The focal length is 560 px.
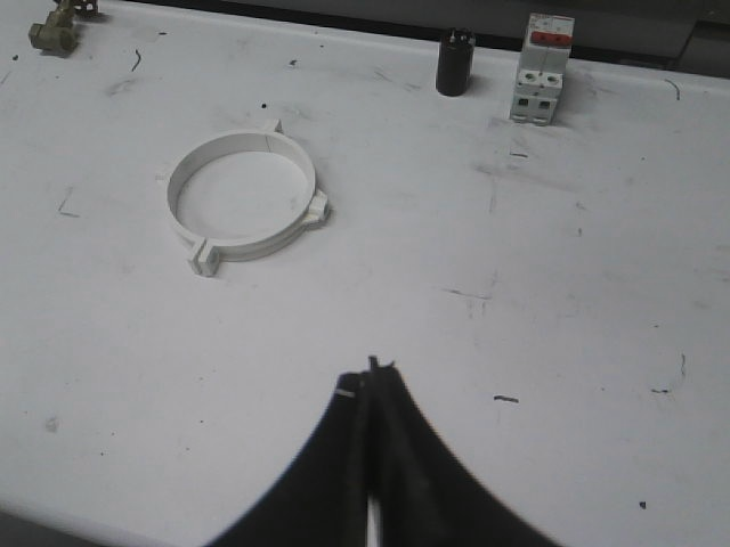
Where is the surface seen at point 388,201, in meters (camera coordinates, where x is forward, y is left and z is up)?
(0.455, -0.022, 0.048)

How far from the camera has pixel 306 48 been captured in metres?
0.563

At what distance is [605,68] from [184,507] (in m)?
0.503

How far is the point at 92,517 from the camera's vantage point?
0.331m

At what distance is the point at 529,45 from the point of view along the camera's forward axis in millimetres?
450

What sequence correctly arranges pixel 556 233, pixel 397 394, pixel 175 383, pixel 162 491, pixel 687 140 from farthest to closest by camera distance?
pixel 687 140 > pixel 556 233 > pixel 175 383 > pixel 162 491 > pixel 397 394

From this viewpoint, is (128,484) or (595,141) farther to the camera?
(595,141)

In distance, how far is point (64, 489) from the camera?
34.0cm

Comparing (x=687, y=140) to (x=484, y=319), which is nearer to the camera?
(x=484, y=319)

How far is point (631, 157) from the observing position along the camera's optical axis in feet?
1.538

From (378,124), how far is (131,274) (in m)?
0.242

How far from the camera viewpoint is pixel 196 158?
0.471m

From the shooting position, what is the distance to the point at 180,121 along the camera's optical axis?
20.20 inches

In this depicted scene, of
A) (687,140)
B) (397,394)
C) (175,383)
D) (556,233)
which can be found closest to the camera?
(397,394)

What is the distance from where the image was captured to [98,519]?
1.084 ft

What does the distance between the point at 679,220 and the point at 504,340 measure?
0.175 meters

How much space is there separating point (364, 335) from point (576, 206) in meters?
0.199

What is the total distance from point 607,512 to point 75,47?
61.6cm

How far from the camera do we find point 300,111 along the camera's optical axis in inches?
20.29

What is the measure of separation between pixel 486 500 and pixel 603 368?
33.6cm

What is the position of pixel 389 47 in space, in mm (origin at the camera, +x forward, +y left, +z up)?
(559, -28, 211)

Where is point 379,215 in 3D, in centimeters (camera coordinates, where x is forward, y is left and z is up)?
(44.7, -1.4, 3.5)

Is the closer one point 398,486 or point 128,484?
point 398,486
